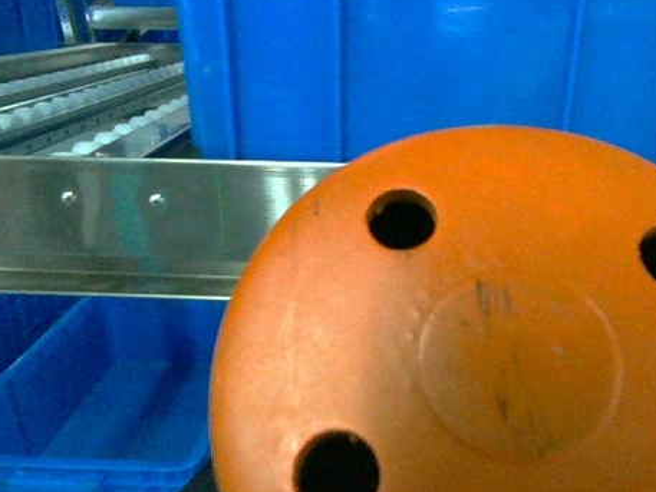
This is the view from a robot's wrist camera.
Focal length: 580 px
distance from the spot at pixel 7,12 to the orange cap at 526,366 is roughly 1.245 m
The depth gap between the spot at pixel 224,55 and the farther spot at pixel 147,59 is 0.842 m.
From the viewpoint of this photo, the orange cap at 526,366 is 0.065 m away.
